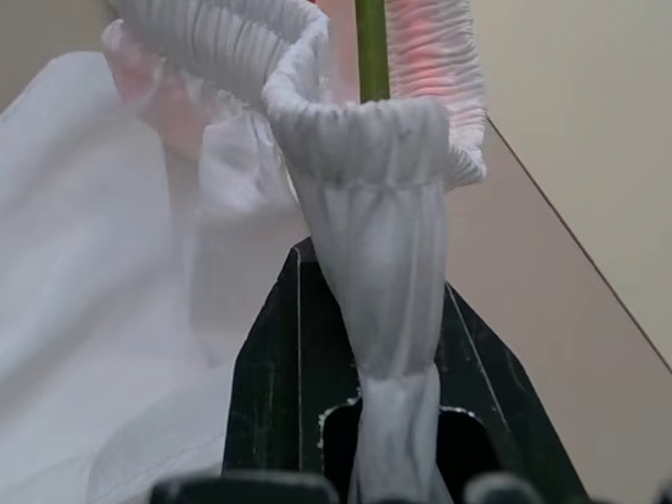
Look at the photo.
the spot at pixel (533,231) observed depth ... 299 millimeters.
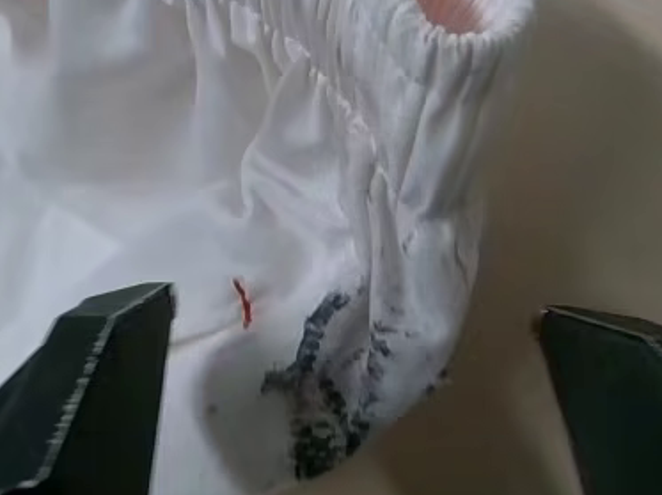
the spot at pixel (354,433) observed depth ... 95 millimeters.
